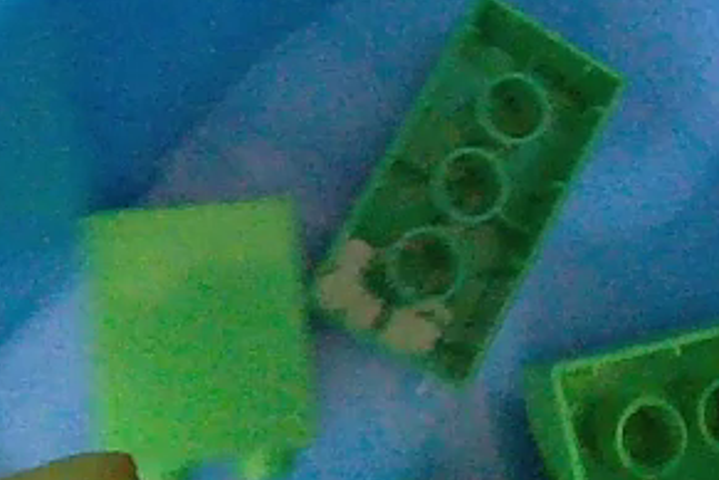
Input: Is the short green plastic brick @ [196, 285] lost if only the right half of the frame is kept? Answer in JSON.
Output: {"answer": "yes"}
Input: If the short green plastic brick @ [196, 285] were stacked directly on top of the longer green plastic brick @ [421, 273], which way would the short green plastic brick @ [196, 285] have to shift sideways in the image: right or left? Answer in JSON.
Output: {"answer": "right"}
